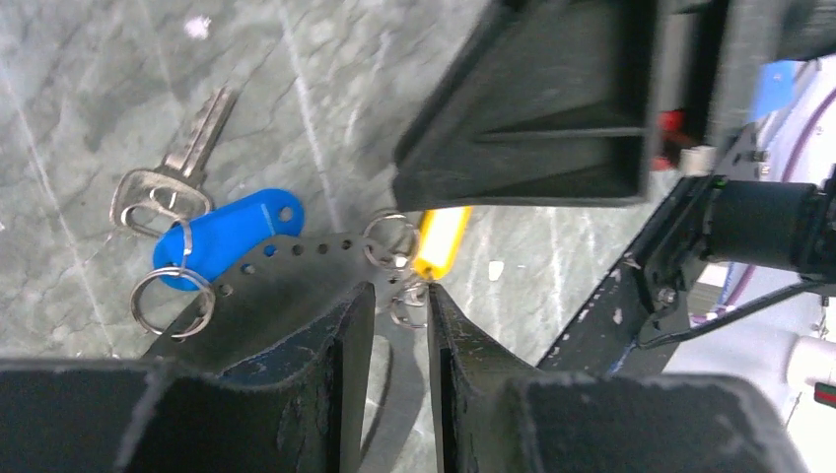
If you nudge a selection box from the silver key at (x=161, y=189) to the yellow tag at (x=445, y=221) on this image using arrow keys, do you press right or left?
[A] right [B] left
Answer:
A
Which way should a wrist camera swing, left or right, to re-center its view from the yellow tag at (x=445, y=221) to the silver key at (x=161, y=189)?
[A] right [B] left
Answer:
B
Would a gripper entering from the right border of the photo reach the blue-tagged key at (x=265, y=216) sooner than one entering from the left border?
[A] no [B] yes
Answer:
A
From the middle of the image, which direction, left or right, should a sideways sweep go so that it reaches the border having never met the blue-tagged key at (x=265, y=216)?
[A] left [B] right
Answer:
B
